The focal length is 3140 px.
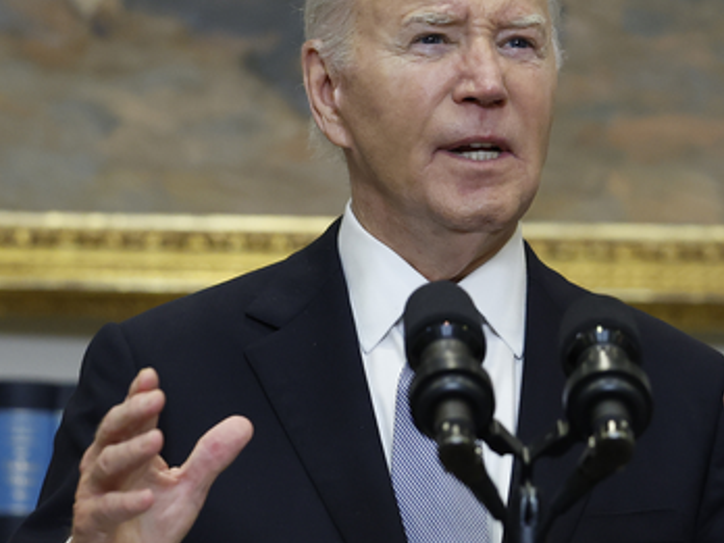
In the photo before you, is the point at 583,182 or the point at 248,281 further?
the point at 583,182

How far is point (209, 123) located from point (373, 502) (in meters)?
3.84

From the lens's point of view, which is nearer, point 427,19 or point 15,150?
point 427,19

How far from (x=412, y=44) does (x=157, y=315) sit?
19.7 inches

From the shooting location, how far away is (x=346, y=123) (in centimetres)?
441

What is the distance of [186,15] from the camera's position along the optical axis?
7.60m

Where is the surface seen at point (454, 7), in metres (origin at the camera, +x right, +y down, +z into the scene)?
(0.12, -0.35, 4.13)

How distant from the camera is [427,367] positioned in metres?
2.61

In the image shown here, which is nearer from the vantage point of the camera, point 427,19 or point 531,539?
point 531,539

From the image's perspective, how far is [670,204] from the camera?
759 centimetres

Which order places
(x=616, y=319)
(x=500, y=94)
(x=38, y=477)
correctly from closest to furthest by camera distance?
1. (x=616, y=319)
2. (x=500, y=94)
3. (x=38, y=477)

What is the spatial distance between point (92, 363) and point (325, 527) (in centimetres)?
47

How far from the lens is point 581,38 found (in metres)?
7.72

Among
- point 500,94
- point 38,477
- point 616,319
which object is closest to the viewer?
point 616,319

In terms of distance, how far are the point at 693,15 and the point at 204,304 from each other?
3710 millimetres

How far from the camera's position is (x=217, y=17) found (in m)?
7.61

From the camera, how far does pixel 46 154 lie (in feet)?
24.5

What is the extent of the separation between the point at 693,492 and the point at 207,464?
3.97ft

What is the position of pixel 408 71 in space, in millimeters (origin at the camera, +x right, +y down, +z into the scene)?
(62, -264, 4149)

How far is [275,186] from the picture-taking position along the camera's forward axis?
751 centimetres

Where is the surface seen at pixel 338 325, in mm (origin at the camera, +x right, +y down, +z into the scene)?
(-32, 71, 4143)

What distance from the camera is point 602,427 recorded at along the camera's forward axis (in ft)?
8.34

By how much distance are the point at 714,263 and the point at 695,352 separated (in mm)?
3132
